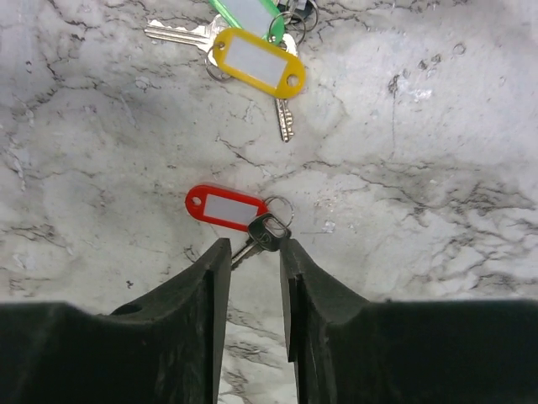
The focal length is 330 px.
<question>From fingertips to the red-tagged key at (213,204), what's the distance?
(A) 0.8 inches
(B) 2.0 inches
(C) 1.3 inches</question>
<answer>B</answer>
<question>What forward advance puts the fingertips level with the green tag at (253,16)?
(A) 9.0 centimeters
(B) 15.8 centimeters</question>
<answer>A</answer>
